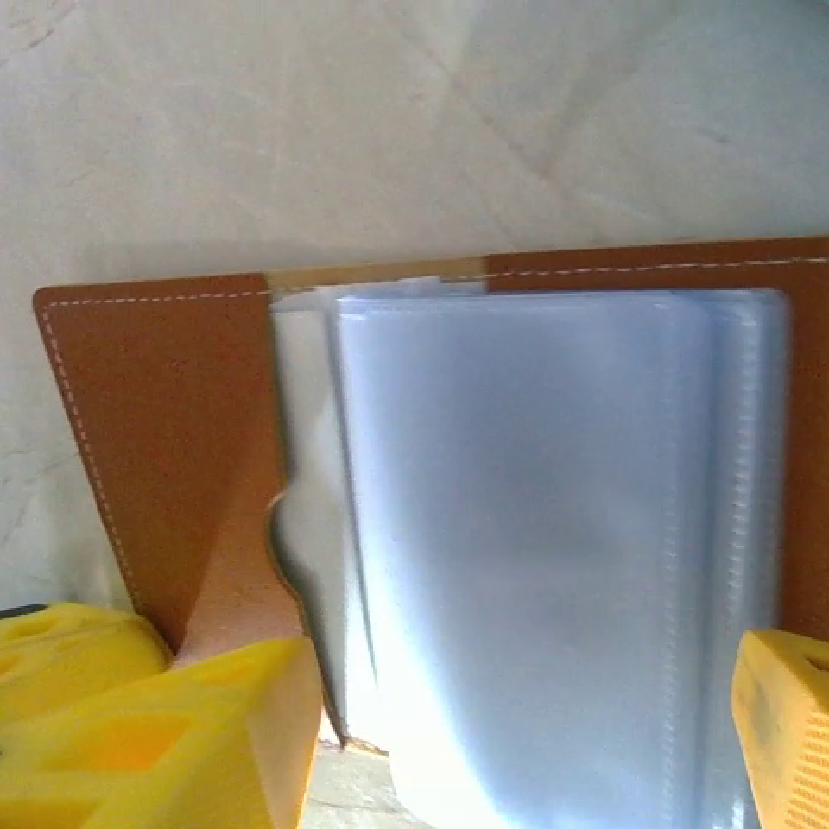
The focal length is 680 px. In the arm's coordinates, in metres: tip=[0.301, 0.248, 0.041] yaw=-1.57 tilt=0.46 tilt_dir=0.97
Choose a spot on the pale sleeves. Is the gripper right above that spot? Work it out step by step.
Pale sleeves: pixel (539, 518)
Where the gripper would land: (546, 640)
Error right in the image ≈ 0.000 m
Error up in the image ≈ 0.019 m
Image right, in the arm's axes = (cos(yaw), sin(yaw)) = (cos(-1.57), sin(-1.57)) = (0.001, -1.000)
Image up, in the arm's axes = (-sin(yaw), cos(yaw)) = (1.000, 0.001)
Move = error right · image right + error up · image up = 0.000 · (0.001, -1.000) + 0.019 · (1.000, 0.001) = (0.019, 0.000) m
New position = tip + move = (0.301, 0.248) + (0.019, 0.000) = (0.320, 0.248) m
Length of the move = √(0.019² + 0.000²) = 0.019 m
Lined up (within 0.02 m)? 0.019 < 0.02, so yes
